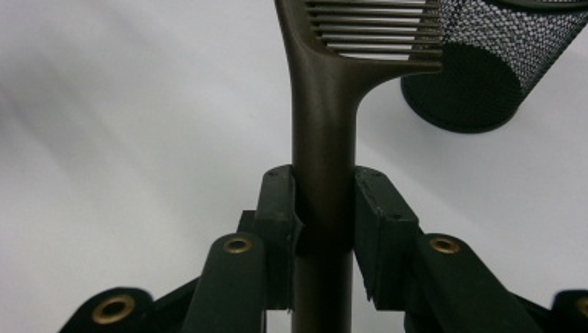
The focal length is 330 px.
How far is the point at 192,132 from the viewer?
240 mm

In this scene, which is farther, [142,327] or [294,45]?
[294,45]

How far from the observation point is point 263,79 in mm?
261

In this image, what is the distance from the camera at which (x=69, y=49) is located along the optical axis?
0.291m

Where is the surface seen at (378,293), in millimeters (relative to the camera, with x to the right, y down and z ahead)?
(19, 28, 73)

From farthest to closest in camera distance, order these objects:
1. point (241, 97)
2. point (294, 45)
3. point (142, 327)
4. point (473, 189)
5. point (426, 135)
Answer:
point (241, 97) → point (426, 135) → point (473, 189) → point (294, 45) → point (142, 327)

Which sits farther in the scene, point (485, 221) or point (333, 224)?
point (485, 221)

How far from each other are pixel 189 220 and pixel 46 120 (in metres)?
0.149

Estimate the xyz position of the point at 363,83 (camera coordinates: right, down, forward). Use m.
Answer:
(0.016, -0.019, 0.079)

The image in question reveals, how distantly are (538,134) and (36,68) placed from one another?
0.392 meters

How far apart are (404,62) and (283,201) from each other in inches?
1.70

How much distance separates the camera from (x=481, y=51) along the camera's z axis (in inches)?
6.76

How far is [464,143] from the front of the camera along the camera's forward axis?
0.223 metres

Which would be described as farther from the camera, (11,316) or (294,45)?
(11,316)

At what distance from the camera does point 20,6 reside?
0.324 meters

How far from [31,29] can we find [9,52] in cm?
3.0

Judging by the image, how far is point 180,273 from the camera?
19.1cm

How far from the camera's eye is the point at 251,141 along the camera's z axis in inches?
9.17

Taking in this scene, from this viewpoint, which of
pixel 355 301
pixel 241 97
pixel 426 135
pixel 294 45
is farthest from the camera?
pixel 241 97

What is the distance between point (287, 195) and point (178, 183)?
0.161 metres

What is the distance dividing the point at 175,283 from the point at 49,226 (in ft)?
0.311

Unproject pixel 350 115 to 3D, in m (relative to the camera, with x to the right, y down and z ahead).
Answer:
(0.014, -0.012, 0.080)

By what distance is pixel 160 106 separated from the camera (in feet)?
0.831
